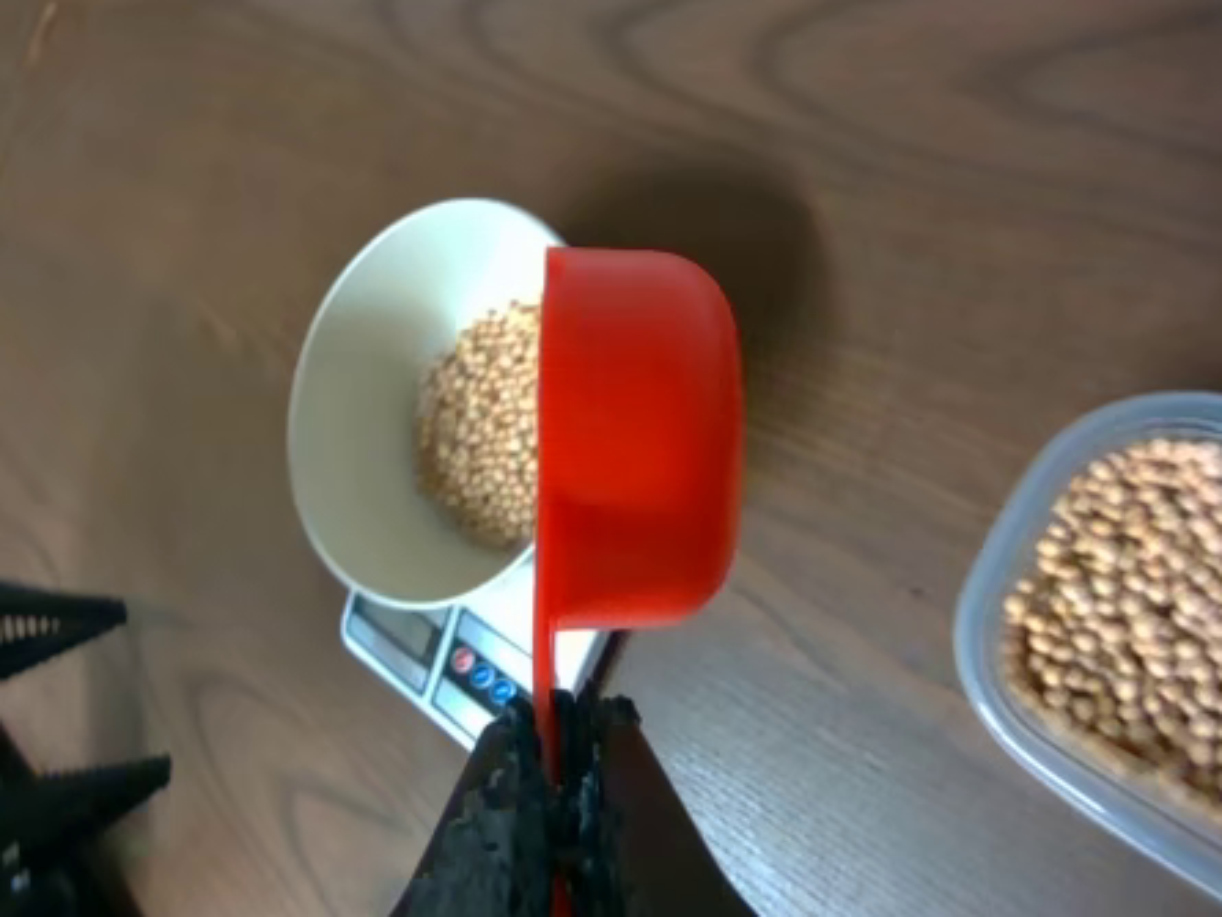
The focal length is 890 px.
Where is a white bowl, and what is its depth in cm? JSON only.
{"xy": [448, 264], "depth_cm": 40.6}
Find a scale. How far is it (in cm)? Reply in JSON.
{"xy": [448, 654], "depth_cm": 44.4}
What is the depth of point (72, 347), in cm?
75.9
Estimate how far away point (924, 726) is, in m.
0.329
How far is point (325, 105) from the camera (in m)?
0.600
